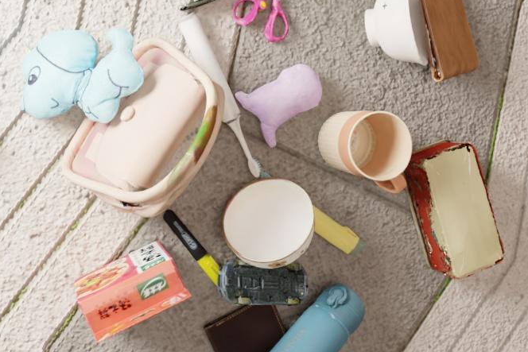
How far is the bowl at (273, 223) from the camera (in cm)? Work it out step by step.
Edges: (222, 223), (313, 223)
Physical size ≈ 11.2 cm
Size in pixels = 313 − 222 = 91 px
Focal length ≈ 730 px
Depth = focal length × physical size ÷ size in pixels = 730 × 11.2 ÷ 91 = 89.8 cm
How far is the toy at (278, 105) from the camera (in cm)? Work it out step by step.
Edges: (257, 118), (318, 75)
Physical size ≈ 9.5 cm
Size in pixels = √((318 − 257)² + (118 − 75)²) = 75 px
Depth = focal length × physical size ÷ size in pixels = 730 × 9.5 ÷ 75 = 92.5 cm
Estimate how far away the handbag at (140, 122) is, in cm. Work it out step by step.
Edges: (196, 64), (101, 200)
Physical size ≈ 17.8 cm
Size in pixels = √((196 − 101)² + (200 − 64)²) = 166 px
Depth = focal length × physical size ÷ size in pixels = 730 × 17.8 ÷ 166 = 78.3 cm
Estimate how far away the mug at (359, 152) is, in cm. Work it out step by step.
Edges: (318, 149), (412, 149)
Physical size ≈ 11.7 cm
Size in pixels = 412 − 318 = 94 px
Depth = focal length × physical size ÷ size in pixels = 730 × 11.7 ÷ 94 = 90.9 cm
